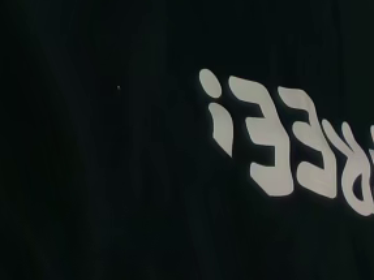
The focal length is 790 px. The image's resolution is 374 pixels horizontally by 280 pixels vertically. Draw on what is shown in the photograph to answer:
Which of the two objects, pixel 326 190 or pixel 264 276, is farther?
pixel 326 190

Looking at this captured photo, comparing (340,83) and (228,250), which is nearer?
(228,250)

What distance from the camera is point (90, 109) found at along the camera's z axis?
24.0cm

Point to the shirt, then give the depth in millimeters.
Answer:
[205,45], 332 millimeters

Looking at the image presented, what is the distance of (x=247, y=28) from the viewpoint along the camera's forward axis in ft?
1.201

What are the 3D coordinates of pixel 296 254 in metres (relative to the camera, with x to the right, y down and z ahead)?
(0.043, 0.045, 0.327)

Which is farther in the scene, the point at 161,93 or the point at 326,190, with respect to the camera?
the point at 326,190

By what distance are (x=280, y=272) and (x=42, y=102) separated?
140mm

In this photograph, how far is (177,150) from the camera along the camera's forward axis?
0.929 feet

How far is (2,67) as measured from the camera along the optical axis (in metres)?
0.211

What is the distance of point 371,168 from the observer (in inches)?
16.28

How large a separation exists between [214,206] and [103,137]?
63 mm

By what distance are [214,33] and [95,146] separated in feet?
0.401

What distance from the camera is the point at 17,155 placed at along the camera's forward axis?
20.7cm

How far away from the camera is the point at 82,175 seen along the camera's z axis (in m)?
0.216

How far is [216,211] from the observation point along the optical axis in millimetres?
291

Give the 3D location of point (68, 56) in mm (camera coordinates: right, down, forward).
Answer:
(-35, -25, 234)

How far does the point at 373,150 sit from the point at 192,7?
0.142 m
